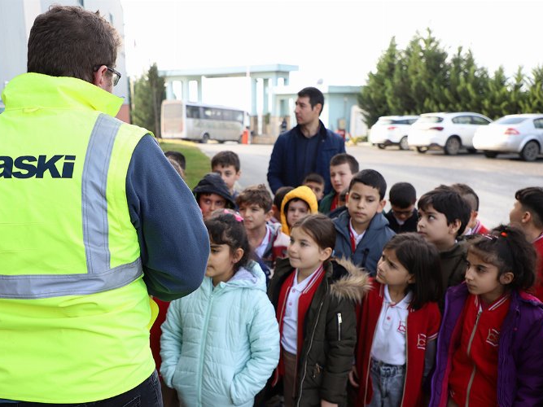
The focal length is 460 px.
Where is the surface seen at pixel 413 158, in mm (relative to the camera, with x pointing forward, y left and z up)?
(18521, -5663, 1806)

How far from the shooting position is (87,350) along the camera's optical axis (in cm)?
124

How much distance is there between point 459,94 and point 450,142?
9.16 metres

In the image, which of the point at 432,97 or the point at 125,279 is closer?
the point at 125,279

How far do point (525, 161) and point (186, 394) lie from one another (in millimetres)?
17415

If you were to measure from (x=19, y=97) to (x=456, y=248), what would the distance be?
8.20 ft

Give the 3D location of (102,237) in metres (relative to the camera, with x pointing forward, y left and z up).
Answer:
(1.23, 0.45, -0.09)

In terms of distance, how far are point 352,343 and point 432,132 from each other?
720 inches

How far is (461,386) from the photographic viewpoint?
242 centimetres

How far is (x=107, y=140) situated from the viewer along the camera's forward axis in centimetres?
122

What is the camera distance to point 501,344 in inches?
87.6

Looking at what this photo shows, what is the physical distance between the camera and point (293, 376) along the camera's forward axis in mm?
2676

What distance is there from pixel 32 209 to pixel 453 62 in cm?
3089

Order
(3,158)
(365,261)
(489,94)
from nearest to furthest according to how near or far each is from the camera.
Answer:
(3,158) → (365,261) → (489,94)

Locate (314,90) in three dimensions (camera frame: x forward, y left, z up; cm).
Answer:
(456, -42, 111)

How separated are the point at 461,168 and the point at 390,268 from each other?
13.5 m

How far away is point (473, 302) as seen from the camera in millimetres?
2450

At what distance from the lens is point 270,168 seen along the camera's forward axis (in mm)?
4926

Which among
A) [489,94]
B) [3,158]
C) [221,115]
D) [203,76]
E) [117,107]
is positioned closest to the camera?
[3,158]

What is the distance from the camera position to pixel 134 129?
128cm

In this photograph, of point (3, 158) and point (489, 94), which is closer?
point (3, 158)

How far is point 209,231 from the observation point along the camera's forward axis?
240cm
